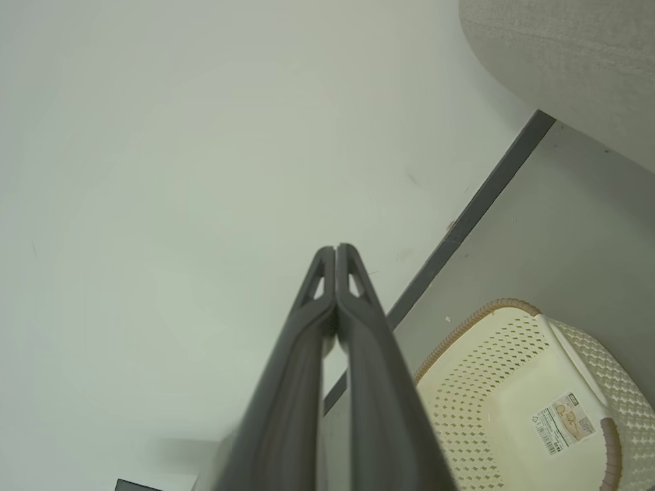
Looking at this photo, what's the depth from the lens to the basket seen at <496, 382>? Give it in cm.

Roughly 54.1 cm from the viewpoint.

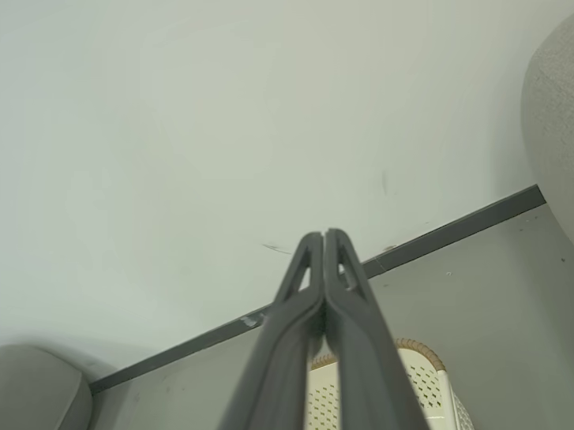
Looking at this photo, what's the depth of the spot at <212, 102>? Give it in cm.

Roughly 58.7 cm from the viewpoint.

